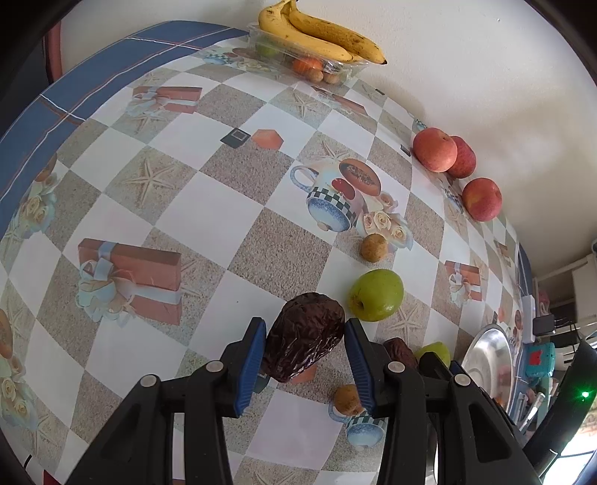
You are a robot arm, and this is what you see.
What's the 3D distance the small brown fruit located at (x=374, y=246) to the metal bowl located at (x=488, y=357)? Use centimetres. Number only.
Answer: 27.2
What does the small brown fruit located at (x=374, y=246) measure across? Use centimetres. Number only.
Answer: 2.3
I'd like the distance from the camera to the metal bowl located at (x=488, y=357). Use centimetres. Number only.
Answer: 23.4
